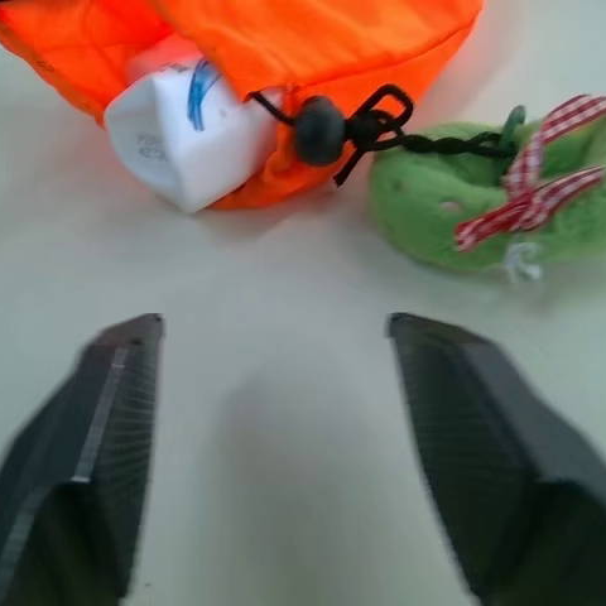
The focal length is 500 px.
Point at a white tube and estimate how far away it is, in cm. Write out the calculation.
Location: (179, 133)
Endpoints: (131, 83), (244, 181)
Span in the image = √((244 − 131)² + (181 − 83)²) = 150 px
Physical span ≈ 4.5 cm
Distance from the camera = focal length × physical span / span in the image = 500 × 4.5 / 150 = 15.0 cm
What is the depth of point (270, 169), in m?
0.157
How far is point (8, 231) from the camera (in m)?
0.175
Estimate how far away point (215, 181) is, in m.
0.158
